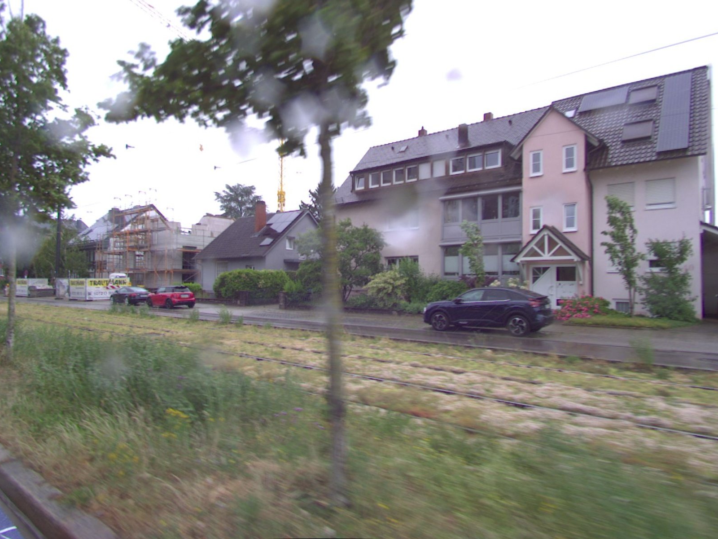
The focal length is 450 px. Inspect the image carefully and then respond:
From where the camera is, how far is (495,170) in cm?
2473

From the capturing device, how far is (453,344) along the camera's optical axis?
1239 cm

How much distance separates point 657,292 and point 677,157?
5.49 m

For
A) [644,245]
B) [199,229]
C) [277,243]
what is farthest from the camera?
[199,229]

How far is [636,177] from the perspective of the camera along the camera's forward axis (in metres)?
20.9

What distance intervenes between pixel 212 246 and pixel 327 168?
41.0 meters

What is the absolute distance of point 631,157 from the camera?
20628 mm

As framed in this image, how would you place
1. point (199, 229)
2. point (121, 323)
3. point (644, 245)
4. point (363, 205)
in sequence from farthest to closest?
1. point (199, 229)
2. point (363, 205)
3. point (644, 245)
4. point (121, 323)

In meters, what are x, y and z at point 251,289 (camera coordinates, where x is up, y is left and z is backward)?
(-1.32, 7.50, -30.52)

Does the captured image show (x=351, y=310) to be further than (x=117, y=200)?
No

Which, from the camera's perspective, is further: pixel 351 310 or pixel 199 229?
pixel 199 229

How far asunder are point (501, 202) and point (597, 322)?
12.0 meters

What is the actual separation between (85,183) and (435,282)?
1970 cm

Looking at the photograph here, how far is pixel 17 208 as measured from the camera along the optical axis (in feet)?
21.5

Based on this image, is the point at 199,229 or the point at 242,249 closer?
the point at 242,249

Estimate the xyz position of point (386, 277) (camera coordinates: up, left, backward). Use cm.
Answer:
(-41, -142, -2386)

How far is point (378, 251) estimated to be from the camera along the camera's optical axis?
89.1 ft

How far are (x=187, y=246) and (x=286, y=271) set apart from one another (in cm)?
1505

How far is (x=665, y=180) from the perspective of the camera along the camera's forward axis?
20.3m

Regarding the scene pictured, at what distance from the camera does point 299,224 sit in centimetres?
3855

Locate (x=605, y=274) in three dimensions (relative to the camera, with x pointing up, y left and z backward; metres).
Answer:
(-0.24, -11.25, -21.48)

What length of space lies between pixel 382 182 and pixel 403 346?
19678 mm

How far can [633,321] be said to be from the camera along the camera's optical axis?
1689 cm
